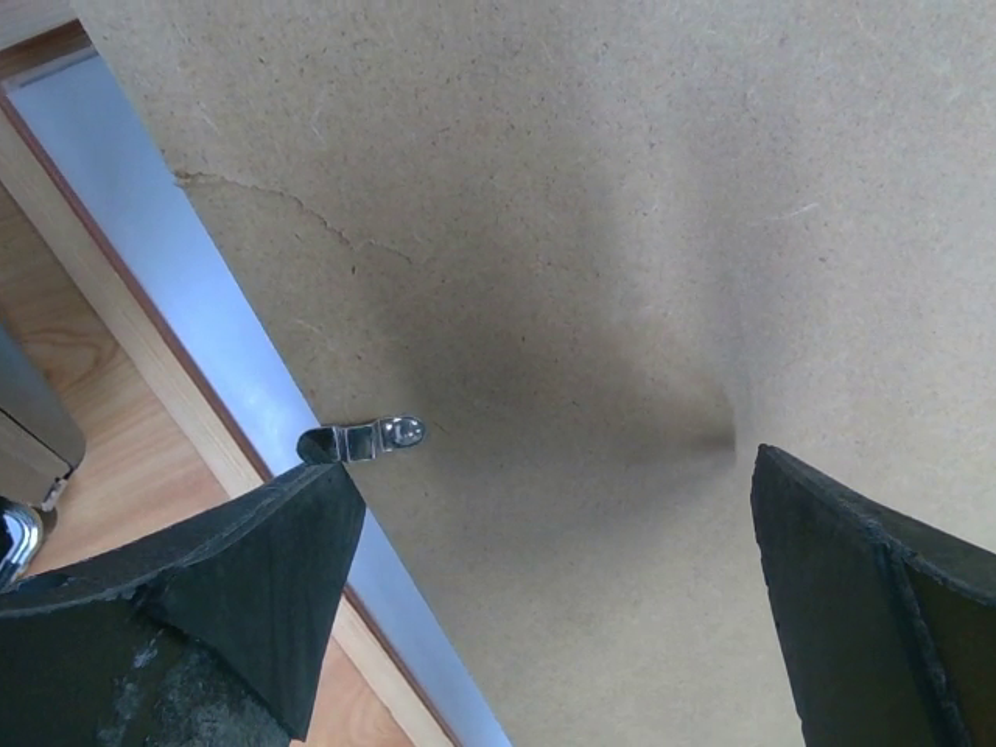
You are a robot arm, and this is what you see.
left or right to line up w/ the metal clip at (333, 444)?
left

